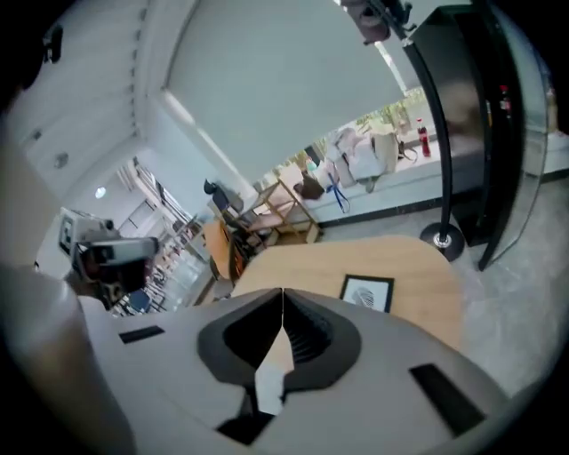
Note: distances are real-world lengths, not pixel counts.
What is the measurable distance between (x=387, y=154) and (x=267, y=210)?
1247 mm

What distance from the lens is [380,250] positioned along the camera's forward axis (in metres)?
0.397

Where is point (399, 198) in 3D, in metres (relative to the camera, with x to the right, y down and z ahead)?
(0.809, -0.192, 0.778)

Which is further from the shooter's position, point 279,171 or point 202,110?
point 279,171

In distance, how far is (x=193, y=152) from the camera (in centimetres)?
134.0

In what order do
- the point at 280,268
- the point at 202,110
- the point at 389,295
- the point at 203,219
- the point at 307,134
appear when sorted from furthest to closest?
the point at 203,219 → the point at 202,110 → the point at 307,134 → the point at 280,268 → the point at 389,295

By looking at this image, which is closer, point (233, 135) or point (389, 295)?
point (389, 295)

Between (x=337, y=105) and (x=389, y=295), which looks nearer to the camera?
(x=389, y=295)

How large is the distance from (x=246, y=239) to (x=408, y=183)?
1.710 metres

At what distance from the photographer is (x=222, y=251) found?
1029mm

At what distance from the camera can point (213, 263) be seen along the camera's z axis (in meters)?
1.229

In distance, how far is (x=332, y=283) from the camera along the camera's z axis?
0.436 metres

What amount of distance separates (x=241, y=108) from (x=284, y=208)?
100.7cm

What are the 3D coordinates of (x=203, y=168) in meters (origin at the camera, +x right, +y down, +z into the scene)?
(-1.054, -0.736, 1.495)

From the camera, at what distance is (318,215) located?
127.6cm

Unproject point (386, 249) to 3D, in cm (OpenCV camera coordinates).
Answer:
(33.4, 7.8, 38.2)

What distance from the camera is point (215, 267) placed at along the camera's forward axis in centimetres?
123.3

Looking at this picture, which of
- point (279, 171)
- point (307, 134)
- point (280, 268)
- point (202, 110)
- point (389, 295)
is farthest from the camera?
point (279, 171)

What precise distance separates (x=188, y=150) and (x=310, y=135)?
1.476 metres

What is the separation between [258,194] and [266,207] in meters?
0.283

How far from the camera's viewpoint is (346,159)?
80.3 centimetres

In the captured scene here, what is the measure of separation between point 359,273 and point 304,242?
0.784m

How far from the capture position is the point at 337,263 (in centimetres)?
48.0
